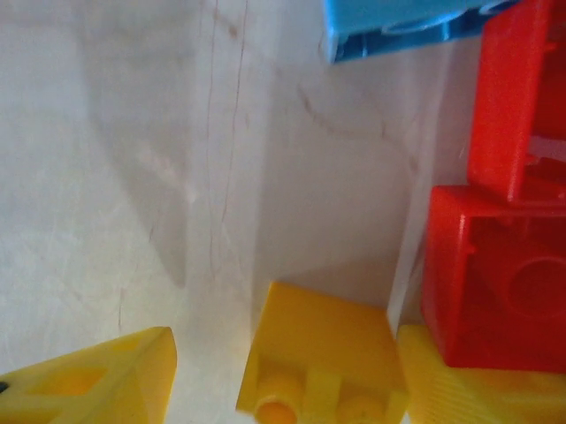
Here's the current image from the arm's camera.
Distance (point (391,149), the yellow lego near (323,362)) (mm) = 48
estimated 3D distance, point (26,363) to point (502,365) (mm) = 136
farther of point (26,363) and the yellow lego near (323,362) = point (26,363)
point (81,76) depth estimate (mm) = 83
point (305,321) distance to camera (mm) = 79
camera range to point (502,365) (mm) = 68
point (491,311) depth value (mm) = 67
